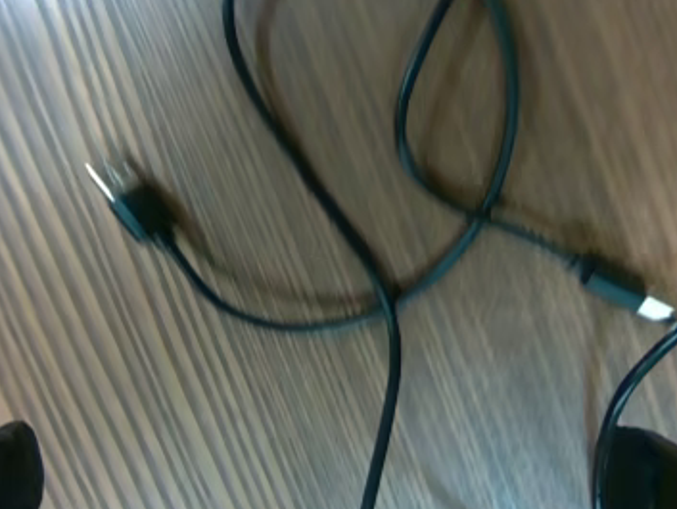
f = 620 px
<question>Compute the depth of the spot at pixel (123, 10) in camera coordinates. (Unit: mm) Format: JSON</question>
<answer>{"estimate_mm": 190}</answer>
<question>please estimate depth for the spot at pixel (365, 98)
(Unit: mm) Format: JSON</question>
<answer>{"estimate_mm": 183}</answer>
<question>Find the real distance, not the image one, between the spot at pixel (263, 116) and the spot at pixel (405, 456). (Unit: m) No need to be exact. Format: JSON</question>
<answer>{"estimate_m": 0.12}</answer>
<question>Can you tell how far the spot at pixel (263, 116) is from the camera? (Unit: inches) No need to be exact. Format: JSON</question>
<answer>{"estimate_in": 7}</answer>
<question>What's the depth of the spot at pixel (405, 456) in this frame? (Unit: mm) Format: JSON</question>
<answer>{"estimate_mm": 207}</answer>
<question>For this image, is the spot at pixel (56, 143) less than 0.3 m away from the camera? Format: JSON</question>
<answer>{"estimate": true}</answer>
